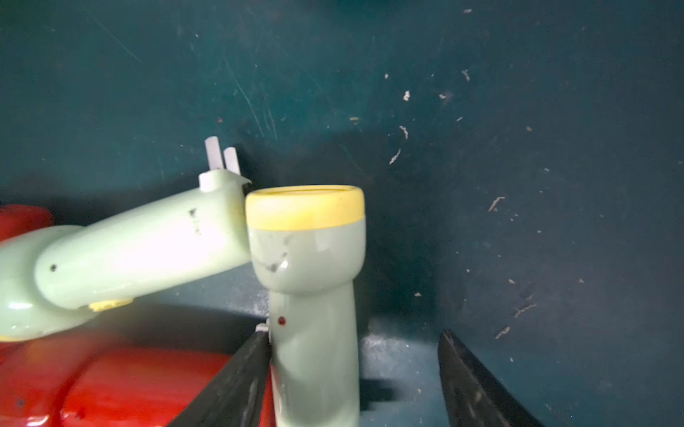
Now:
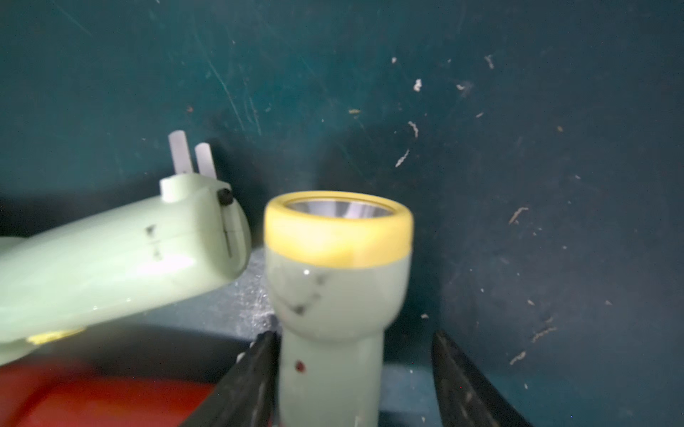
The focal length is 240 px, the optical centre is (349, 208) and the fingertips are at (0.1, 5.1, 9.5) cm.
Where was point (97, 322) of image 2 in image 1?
[142, 294]
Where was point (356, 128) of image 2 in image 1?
[356, 133]
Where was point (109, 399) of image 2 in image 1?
[147, 364]
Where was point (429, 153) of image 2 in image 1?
[417, 152]
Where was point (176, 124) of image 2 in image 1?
[208, 132]
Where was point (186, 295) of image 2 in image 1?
[216, 270]
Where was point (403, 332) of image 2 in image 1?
[399, 309]
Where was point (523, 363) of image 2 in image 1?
[507, 337]
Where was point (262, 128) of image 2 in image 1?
[278, 134]
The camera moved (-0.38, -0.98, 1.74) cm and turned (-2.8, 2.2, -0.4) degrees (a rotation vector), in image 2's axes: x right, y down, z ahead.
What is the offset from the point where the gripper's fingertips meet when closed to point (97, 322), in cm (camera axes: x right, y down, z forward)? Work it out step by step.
Same point in image 1: (142, 294)
Lens distortion: small
With the camera's turn undone = (142, 294) rotated by (2.8, -2.2, 0.4) degrees = (128, 282)
Shift in y = 282 - 322 = -40 px
Pixels from centre = 282 - 208 = 74 px
Depth = (focal length * move down - pixels from centre * move ahead) / shift = (240 * (-0.98) - 74 * 1.74) / (-40) = (-235.2 - 128.76) / (-40) = -363.96 / (-40) = 9.1 cm
Right of the camera ≈ -9.7 cm
Down from the camera ≈ 4.1 cm
Offset = (right, down, depth) - fingertips = (-9.7, 4.1, 9.1) - (0.1, 5.1, 9.5) = (-9.8, -1.0, -0.4) cm
Between the fingers? no
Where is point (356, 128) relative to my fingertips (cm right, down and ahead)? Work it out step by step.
Same point in image 1: (356, 133)
Lens distortion: small
With the camera's turn undone = (356, 133) rotated by (2.8, -2.2, 0.4) degrees = (347, 120)
Shift in x = 347 - 356 = -9 px, too small to triangulate
Depth ≈ 9.8 cm
Right of the camera ≈ 0.3 cm
Down from the camera ≈ -3.0 cm
Offset = (right, down, depth) - fingertips = (0.3, -3.0, 9.8) - (0.1, 5.1, 9.5) = (0.2, -8.1, 0.3) cm
Between the fingers? no
